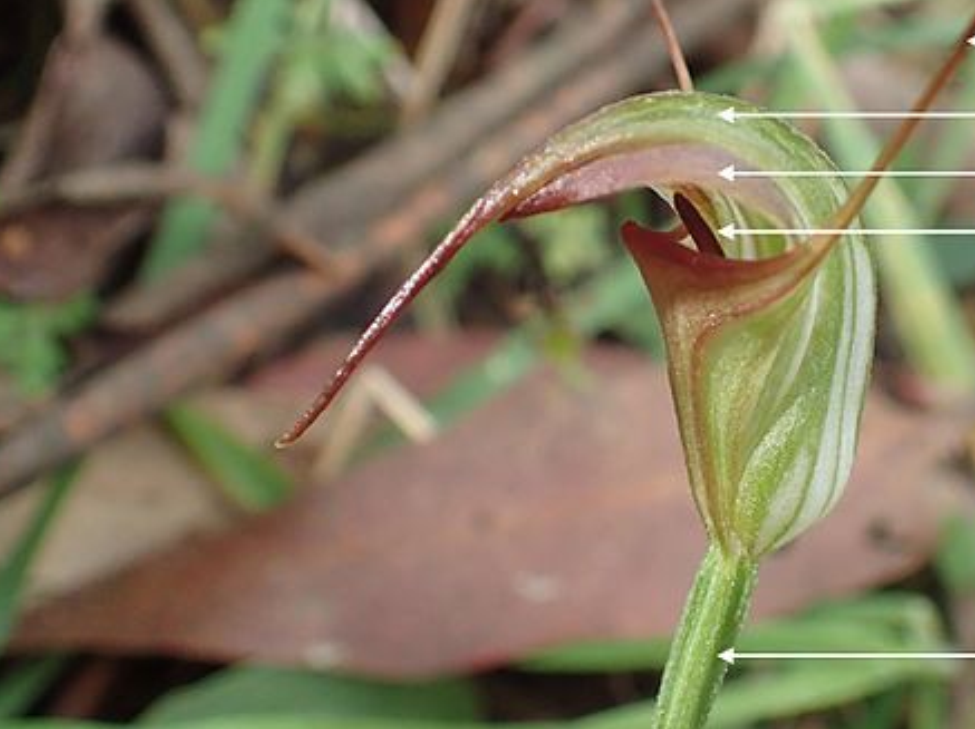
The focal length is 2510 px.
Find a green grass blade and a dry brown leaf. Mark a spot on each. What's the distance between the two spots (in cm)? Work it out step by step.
Green grass blade: at (259, 7), depth ~ 26.6 cm
Dry brown leaf: at (503, 540), depth ~ 24.9 cm
Gap in the image plane ~ 6.1 cm
Depth gap = 26.6 - 24.9 = 1.7 cm
Distance = sqrt(gap in the image plane**2 + depth gap**2) = sqrt(6.1**2 + 1.7**2) = 6.3 cm
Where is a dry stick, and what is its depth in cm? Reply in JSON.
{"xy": [607, 23], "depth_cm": 27.9}
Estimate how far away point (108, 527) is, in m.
0.247
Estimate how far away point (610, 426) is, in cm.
25.9
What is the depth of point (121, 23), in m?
0.280
